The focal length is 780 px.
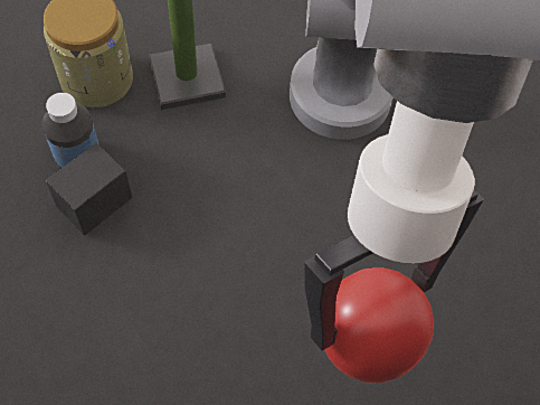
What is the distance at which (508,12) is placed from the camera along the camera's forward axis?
1.034 ft

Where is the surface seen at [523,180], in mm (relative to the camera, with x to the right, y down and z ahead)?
(297, -26, 920)

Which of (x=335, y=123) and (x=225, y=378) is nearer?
(x=225, y=378)

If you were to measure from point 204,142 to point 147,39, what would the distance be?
17.4 centimetres

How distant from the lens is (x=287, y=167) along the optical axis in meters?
0.918

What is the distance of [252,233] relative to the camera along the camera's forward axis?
876mm

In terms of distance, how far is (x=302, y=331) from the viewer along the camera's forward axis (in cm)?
82.5

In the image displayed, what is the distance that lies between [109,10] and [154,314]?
0.338 m

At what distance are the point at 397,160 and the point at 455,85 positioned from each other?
74 mm

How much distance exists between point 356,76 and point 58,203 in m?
0.356

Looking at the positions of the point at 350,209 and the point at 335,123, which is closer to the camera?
the point at 350,209

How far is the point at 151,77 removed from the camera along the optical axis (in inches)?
38.28

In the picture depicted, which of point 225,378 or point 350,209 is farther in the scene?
point 225,378

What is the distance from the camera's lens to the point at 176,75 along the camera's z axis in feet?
3.138

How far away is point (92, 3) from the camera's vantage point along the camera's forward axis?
868mm

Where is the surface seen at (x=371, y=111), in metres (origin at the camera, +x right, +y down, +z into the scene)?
(0.119, -0.107, 0.917)

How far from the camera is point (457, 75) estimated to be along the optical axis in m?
0.352
